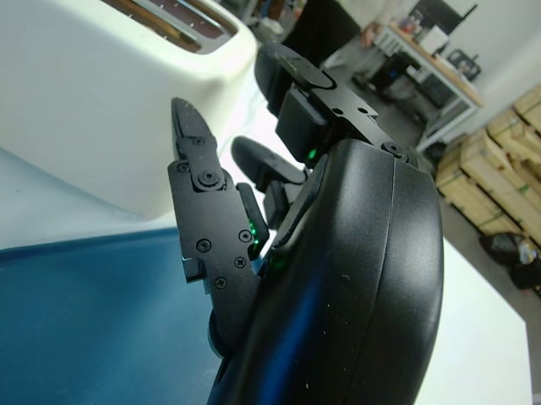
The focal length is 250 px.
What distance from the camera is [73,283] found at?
0.614 ft

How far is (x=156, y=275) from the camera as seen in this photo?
0.220 metres

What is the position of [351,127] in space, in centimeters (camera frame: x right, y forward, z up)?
(3.2, 9.3, 2.6)

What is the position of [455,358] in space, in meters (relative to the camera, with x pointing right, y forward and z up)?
(0.273, 0.355, -0.226)

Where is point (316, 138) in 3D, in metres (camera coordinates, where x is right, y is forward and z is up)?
(0.020, 0.097, 0.023)

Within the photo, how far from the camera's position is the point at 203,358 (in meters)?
0.205

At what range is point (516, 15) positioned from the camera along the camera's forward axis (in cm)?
292.1

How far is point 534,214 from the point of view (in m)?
2.391

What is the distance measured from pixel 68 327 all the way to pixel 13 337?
3.0 cm

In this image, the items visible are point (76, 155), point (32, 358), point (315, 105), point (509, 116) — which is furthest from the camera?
point (509, 116)

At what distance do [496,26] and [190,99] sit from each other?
470.4 cm

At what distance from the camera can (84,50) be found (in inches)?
5.26

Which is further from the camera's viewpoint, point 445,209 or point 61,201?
point 445,209

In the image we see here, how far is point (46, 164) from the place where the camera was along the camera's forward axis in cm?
20.4

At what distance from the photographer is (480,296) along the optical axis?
467mm

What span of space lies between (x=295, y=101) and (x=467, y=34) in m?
4.723

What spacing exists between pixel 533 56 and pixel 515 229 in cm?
195.9

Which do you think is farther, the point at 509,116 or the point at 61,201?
the point at 509,116

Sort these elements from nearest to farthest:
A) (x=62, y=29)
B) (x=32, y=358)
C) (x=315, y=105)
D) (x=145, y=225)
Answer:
(x=315, y=105) < (x=62, y=29) < (x=32, y=358) < (x=145, y=225)

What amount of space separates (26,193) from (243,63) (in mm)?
202

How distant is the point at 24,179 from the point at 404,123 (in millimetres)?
3995

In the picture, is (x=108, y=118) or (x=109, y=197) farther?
(x=109, y=197)

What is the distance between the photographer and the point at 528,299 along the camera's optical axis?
264.1 cm
